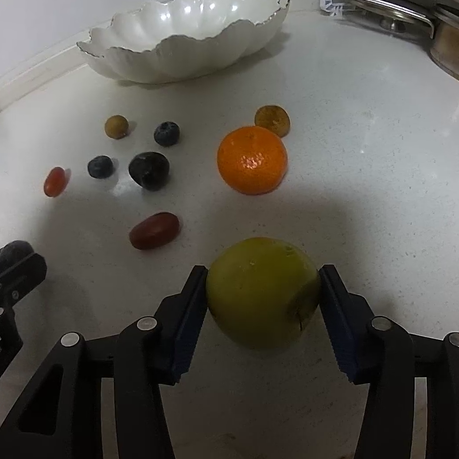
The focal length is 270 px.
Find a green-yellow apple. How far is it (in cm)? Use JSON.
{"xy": [263, 294], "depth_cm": 8.9}
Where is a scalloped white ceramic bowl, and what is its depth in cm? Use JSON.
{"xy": [188, 39], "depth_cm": 20.6}
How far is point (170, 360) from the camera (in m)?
0.06
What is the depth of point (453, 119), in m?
0.24
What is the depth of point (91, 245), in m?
0.16
